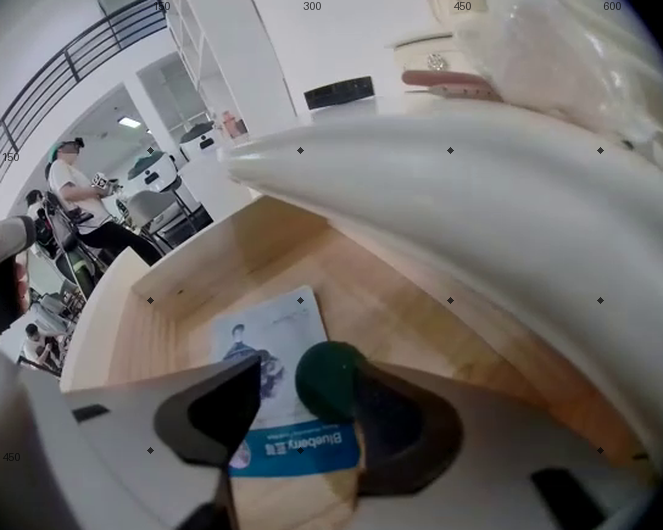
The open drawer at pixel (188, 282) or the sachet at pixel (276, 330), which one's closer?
sachet
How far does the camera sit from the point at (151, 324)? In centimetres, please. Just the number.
14.2
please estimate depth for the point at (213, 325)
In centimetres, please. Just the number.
17.1
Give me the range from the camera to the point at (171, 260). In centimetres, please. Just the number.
15.5
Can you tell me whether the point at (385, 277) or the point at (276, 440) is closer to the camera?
point at (276, 440)
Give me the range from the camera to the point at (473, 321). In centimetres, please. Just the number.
11.7
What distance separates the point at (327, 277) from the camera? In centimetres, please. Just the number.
18.9
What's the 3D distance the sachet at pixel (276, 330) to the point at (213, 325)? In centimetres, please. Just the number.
8.2
